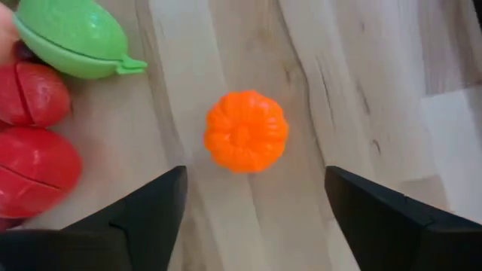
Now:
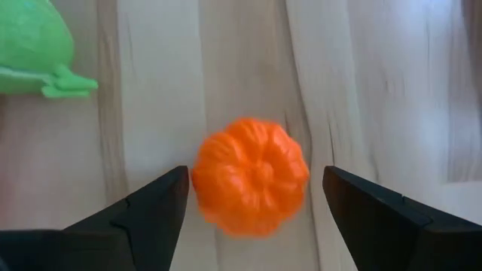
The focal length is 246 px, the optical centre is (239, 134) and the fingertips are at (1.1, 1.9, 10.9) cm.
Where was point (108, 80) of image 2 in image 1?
[152, 60]
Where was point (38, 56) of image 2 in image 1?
[109, 49]
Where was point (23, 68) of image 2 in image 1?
[104, 58]
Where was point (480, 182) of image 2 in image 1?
[456, 91]
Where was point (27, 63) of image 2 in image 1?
[105, 54]
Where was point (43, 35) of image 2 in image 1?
[110, 35]
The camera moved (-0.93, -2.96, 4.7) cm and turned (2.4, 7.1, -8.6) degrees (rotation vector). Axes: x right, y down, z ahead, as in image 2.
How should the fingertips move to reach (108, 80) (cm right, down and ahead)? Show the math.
Same point in image 1: (152, 60)
Lens distortion: small
Without the rotation = (152, 60) rotated by (-2.4, -7.1, 8.6) degrees = (130, 53)
Parallax in y = 53 − 80 = -27 px
Pixels from centre = 53 − 134 = -81 px
Depth = (focal length × move down − pixels from centre × move ahead) ÷ parallax = (246 × (-2.96) − (-81) × 4.7) ÷ (-27) = (-728.16 − (-380.7)) ÷ (-27) = -347.46 ÷ (-27) = 12.9 cm
Right of the camera = (x − centre x) × depth ÷ focal length = (108 − 239) × 12.9 ÷ 246 = -6.9 cm
Down from the camera = (y − centre y) × depth ÷ focal length = (80 − 134) × 12.9 ÷ 246 = -2.8 cm
From the fingertips = (right, down, depth) − fingertips = (-6.9, -2.8, 12.9) − (1.1, 1.9, 10.9) = (-8.0, -4.7, 2.0) cm
Is that point where the fingertips would close? no
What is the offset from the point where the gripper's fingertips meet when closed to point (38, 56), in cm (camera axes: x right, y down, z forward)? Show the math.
Same point in image 1: (109, 49)
Lens distortion: small
Without the rotation = (109, 49) rotated by (-2.4, -7.1, 8.6) degrees = (84, 33)
Parallax in x = 84 − 38 = 46 px
Pixels from centre = 84 − 239 = -155 px
Depth = (focal length × move right − pixels from centre × move ahead) ÷ parallax = (246 × (-0.93) − (-155) × 4.7) ÷ 46 = (-228.78 − (-728.5)) ÷ 46 = 499.72 ÷ 46 = 10.9 cm
Right of the camera ≈ -9.1 cm
Down from the camera ≈ -3.5 cm
From the fingertips = (right, down, depth) − fingertips = (-9.1, -3.5, 10.9) − (1.1, 1.9, 10.9) = (-10.2, -5.4, 0.0) cm
Is that point where the fingertips would close? no
